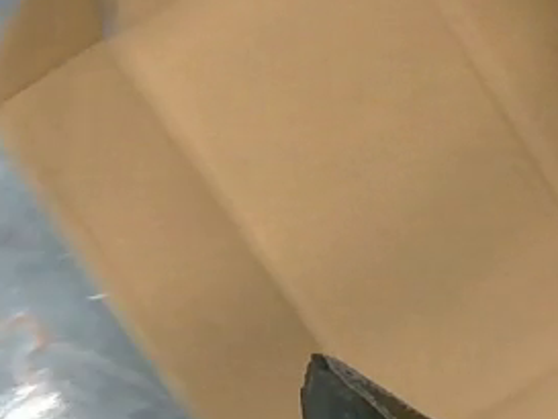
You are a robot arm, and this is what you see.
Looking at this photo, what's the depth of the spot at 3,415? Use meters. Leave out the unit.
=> 0.246
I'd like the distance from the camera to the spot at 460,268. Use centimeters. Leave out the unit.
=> 27.5
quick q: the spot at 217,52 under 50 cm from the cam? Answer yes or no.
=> yes
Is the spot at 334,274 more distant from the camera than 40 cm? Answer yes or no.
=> no
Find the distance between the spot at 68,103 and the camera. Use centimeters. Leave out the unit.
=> 24.5
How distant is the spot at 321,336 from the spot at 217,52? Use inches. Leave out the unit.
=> 3.8
